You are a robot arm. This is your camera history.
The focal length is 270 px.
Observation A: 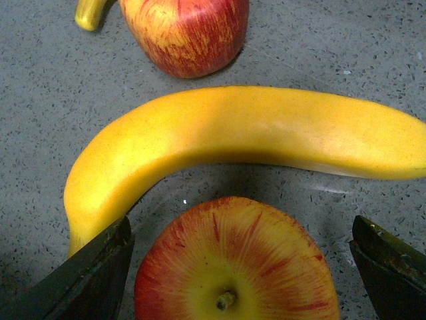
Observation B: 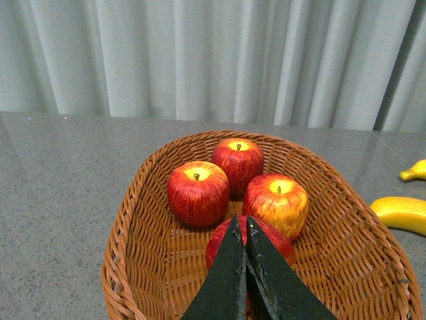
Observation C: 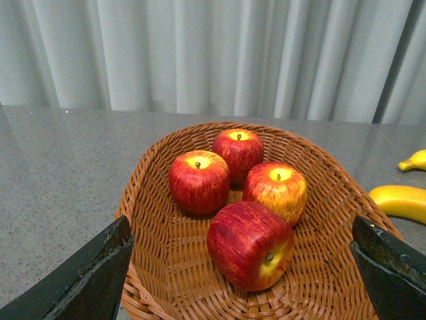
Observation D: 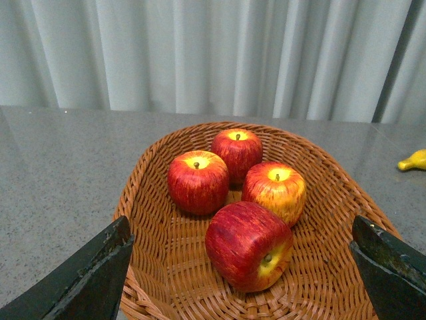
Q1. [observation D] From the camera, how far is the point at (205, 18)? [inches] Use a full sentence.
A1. The range from the camera to the point at (205, 18) is 22 inches.

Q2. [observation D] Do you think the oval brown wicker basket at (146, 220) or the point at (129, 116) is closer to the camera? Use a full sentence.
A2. Of the point at (129, 116) and the oval brown wicker basket at (146, 220), the one nearer the lens is the oval brown wicker basket at (146, 220).

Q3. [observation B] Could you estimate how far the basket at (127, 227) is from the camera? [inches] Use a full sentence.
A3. The camera sees the basket at (127, 227) at a depth of 9 inches.

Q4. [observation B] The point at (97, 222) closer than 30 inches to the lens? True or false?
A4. True

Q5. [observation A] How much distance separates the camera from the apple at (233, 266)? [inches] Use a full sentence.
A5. In camera coordinates, the apple at (233, 266) has a depth of 3 inches.

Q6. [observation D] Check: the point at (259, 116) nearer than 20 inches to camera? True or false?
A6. False

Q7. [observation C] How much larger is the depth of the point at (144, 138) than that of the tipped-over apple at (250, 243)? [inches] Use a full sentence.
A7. Taking the tipped-over apple at (250, 243) as the reference, the point at (144, 138) is farther away by 13 inches.

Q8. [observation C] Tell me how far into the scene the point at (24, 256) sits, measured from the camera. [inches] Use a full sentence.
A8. The image puts the point at (24, 256) at a depth of 11 inches.

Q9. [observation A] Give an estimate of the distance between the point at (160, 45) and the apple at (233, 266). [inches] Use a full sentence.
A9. A straight line from the point at (160, 45) to the apple at (233, 266) would be 4 inches long.

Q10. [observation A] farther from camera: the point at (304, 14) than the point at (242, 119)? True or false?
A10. True

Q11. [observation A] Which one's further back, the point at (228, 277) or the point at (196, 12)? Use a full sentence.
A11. Of the pair the point at (228, 277) and the point at (196, 12), the one farther out is the point at (196, 12).

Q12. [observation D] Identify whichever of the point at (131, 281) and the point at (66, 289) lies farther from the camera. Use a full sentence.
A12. Between the point at (131, 281) and the point at (66, 289), the more distant from the lens is the point at (131, 281).

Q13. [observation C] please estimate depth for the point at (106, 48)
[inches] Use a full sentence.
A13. Looking through the camera, the point at (106, 48) is about 23 inches away.

